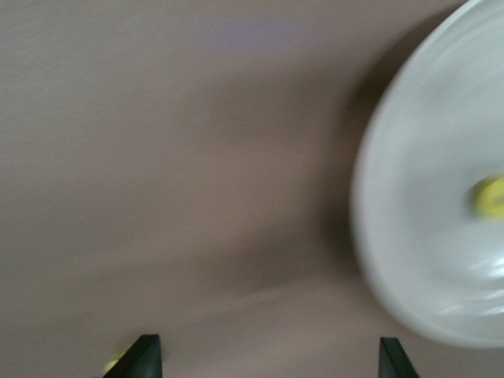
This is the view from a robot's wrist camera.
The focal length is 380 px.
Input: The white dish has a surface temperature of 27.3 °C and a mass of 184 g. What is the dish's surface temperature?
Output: 27.3 °C
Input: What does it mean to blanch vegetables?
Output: Boil briefly, then chill quickly
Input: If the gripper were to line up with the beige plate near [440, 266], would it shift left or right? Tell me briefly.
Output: Right.
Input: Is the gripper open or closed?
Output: The gripper is open.
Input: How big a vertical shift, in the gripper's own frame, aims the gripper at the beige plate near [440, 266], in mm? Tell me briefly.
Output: Approximately 20mm up.
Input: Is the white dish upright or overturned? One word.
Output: Upright
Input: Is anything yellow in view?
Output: Yes, there is.
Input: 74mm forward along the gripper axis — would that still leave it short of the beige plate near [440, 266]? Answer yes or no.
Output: no
